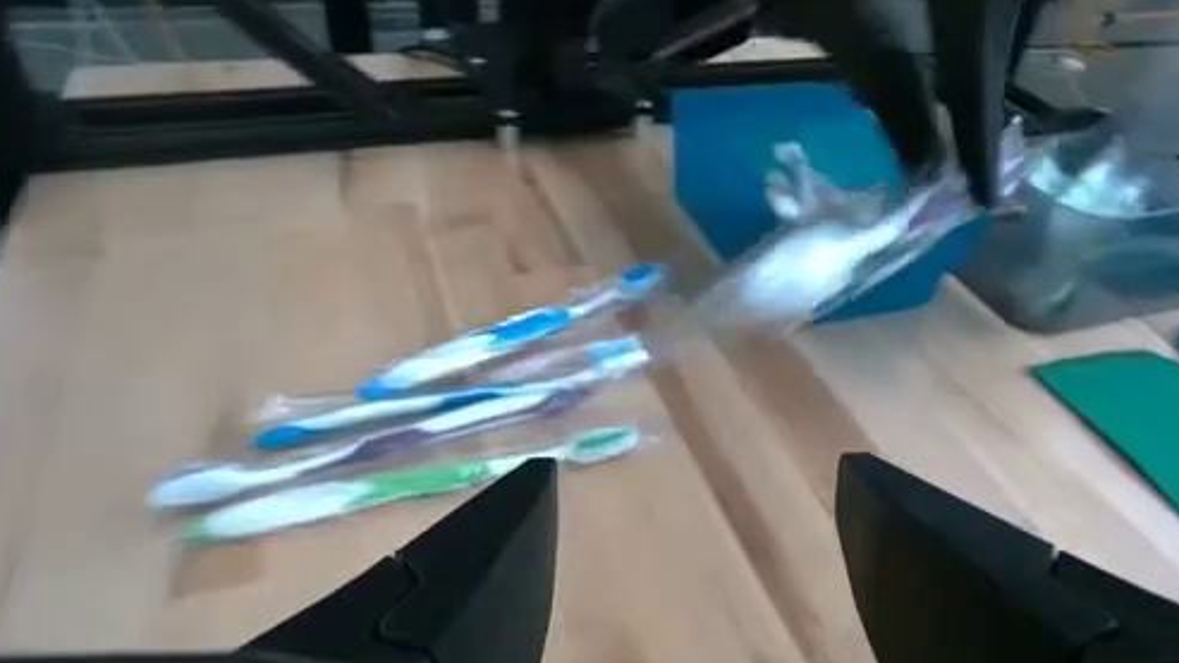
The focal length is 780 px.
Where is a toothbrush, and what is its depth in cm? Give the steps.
Pixel: (300, 506)
Opposite edges: (183, 531), (639, 433)
Apparent size = √((639 − 183)² + (531 − 433)²) = 466 px
True size ≈ 19.1 cm
Distance = focal length × true size ÷ apparent size = 780 × 19.1 ÷ 466 = 32.0 cm
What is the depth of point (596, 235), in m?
0.495
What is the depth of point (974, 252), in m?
0.466
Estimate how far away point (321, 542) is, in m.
0.304
